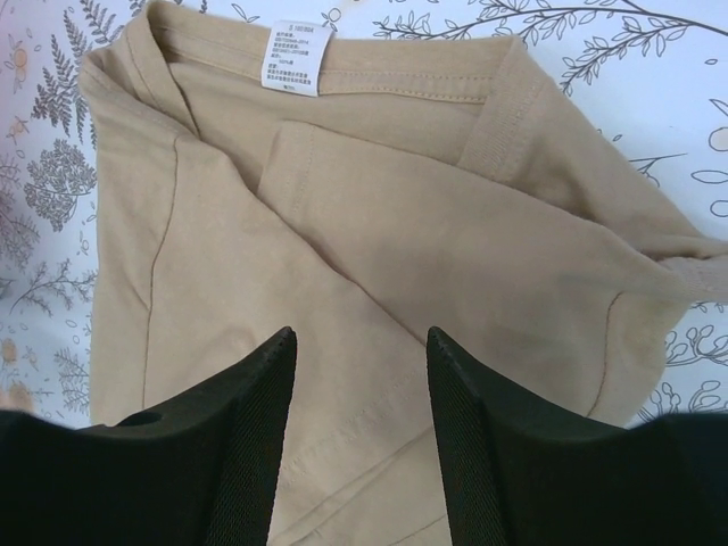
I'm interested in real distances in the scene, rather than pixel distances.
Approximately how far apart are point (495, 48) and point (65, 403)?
349 mm

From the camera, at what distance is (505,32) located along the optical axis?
16.9 cm

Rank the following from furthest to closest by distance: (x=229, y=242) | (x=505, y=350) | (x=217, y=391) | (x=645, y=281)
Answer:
(x=229, y=242), (x=505, y=350), (x=645, y=281), (x=217, y=391)

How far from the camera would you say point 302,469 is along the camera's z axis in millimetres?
233

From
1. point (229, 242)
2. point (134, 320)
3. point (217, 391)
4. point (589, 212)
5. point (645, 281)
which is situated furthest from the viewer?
point (134, 320)

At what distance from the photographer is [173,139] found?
0.760ft

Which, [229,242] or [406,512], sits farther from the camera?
[229,242]

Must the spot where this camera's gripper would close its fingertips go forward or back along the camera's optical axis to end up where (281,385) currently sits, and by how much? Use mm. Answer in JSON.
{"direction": "back", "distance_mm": 31}

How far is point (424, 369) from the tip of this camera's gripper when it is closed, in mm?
61

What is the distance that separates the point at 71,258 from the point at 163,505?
0.959 feet

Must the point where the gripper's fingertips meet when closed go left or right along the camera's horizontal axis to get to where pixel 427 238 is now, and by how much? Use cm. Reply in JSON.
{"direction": "right", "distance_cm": 2.8}

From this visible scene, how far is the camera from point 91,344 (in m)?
0.29

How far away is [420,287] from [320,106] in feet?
0.31

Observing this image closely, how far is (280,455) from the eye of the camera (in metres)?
0.12

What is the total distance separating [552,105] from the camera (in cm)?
15.4

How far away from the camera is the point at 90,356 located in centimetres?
28.7

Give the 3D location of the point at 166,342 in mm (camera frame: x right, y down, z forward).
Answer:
(-117, 38, 264)

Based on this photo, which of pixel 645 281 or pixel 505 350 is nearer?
pixel 645 281

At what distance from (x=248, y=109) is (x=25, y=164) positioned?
19.0 centimetres

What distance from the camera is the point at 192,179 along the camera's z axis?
0.772 ft

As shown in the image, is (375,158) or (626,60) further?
(375,158)

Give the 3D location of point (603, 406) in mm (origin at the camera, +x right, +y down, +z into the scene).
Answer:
(83, 45, 155)

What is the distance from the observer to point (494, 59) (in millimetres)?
172

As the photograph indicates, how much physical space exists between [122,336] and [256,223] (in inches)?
5.00

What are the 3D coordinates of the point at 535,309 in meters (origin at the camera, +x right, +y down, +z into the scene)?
(0.064, 0.012, 0.167)

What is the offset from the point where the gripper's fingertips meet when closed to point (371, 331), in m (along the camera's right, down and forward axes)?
(0.005, 0.006, 0.059)
